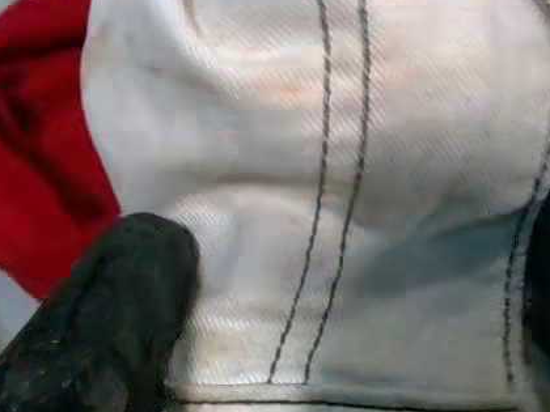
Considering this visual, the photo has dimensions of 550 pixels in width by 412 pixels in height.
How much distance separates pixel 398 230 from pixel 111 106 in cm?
6.1

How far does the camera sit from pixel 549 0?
0.268ft

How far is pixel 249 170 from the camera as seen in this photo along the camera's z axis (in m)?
0.092

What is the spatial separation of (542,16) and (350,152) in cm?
3.9

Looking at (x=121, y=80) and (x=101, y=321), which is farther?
(x=121, y=80)

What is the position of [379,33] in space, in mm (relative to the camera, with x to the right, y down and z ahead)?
(16, -27, 80)

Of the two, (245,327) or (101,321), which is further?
(245,327)

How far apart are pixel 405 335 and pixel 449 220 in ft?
0.073

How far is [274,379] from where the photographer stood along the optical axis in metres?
0.097

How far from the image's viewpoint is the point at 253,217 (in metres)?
0.095

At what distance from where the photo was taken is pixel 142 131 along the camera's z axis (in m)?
0.102

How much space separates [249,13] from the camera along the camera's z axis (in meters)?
0.086

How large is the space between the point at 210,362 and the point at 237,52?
0.055 meters

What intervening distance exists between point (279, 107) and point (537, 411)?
67 millimetres

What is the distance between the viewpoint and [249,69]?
0.278 feet

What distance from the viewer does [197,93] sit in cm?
9.1

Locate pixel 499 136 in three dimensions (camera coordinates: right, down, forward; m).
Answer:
(0.036, -0.011, 0.083)

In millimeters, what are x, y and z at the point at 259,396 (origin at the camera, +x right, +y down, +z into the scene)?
(-2, 34, 96)

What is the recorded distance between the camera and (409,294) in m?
0.095
